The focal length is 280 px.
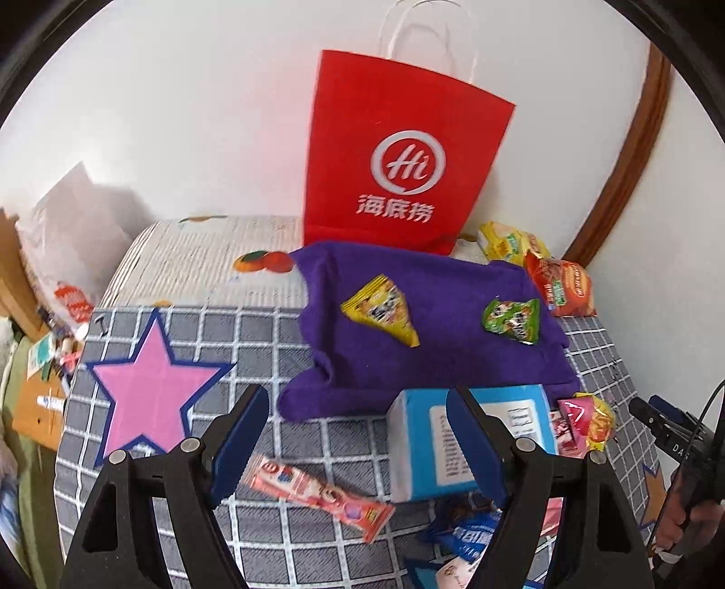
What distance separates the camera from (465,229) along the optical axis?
0.508 metres

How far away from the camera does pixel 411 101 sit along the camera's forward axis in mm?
218

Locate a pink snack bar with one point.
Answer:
[317,496]

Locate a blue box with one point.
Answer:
(453, 446)

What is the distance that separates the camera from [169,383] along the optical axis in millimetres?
225

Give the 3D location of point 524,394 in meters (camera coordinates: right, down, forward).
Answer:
(0.157, 0.075, 0.222)

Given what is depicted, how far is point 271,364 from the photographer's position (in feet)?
0.864

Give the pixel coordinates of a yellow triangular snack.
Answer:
(383, 310)

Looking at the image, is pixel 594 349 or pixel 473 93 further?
pixel 594 349

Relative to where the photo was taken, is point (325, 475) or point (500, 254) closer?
point (325, 475)

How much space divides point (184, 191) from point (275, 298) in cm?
26.5

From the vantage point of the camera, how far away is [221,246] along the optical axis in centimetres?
36.2

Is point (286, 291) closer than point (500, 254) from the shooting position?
Yes

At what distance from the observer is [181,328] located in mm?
263

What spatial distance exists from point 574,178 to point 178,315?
0.762 metres

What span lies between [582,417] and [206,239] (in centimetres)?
56.5

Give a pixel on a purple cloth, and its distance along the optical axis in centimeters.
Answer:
[435,326], 33.1 centimeters

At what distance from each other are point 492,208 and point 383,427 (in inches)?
18.26

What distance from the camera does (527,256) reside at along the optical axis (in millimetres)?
416

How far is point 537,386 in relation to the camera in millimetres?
232

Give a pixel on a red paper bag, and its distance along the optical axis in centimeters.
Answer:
(398, 163), 27.8 centimeters

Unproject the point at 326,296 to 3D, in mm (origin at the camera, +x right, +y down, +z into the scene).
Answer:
(-34, -19, 295)
